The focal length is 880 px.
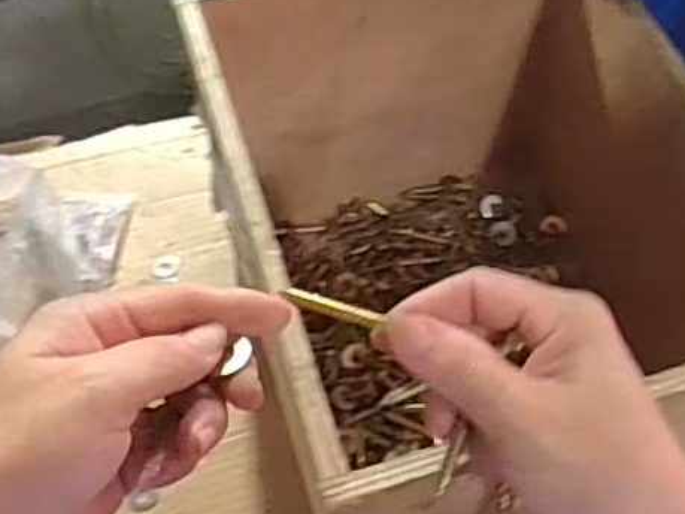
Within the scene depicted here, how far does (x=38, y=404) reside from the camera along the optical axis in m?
0.26

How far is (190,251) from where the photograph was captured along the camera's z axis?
72.6 cm

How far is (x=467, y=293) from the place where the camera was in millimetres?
306

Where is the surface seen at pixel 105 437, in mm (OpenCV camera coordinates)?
(-70, 53, 267)

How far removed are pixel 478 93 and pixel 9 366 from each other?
1.592ft

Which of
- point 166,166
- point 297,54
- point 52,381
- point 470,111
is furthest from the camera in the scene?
point 166,166

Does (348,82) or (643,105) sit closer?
(643,105)

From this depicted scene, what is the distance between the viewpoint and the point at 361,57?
0.61 metres

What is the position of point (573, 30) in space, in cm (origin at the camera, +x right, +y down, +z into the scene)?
(15.6, -15.3, 58.5)

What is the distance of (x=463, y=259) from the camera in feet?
2.11

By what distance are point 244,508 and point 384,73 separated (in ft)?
1.03

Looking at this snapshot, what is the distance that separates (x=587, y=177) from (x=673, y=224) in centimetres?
11.5

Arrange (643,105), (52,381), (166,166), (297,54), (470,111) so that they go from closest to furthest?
(52,381), (643,105), (297,54), (470,111), (166,166)

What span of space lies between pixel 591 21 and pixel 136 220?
1.318 feet

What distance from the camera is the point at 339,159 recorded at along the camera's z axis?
26.67 inches

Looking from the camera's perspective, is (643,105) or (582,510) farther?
(643,105)

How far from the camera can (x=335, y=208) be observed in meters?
0.71

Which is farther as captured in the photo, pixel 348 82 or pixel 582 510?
pixel 348 82

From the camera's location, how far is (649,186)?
21.62 inches

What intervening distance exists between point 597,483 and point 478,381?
49 mm

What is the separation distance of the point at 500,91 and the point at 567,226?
0.387 feet

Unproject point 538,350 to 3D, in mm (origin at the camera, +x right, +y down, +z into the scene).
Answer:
(66, 31, 292)

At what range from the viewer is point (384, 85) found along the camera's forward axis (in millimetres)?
636
